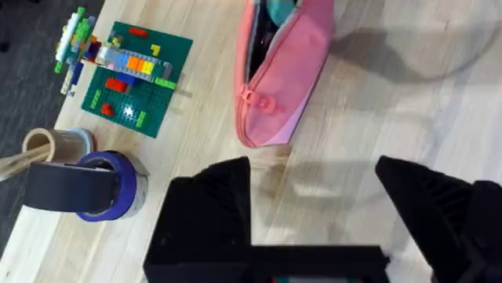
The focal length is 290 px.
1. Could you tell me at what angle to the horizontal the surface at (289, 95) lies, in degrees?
63 deg
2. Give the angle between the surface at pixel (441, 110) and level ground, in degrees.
0 deg
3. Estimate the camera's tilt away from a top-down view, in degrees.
19 deg
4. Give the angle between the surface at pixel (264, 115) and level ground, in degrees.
74 deg
